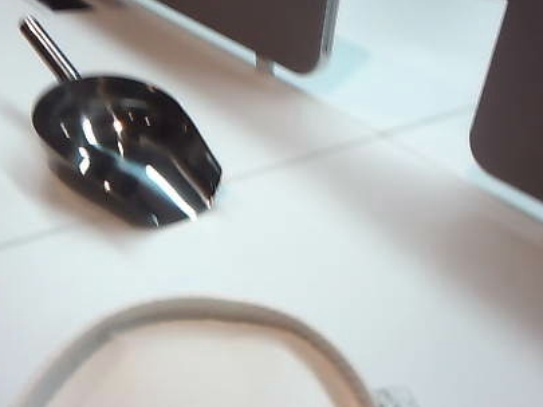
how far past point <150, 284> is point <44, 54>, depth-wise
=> 0.140 meters, approximately.
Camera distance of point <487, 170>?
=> 0.509 meters, roughly.
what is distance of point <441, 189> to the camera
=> Roughly 0.531 meters.
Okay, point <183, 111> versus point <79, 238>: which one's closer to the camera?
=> Point <79, 238> is in front.
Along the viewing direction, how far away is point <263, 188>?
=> 0.504 meters.
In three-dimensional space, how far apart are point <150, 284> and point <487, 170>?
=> 0.293 meters
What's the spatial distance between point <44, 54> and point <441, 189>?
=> It comes to 0.366 meters.
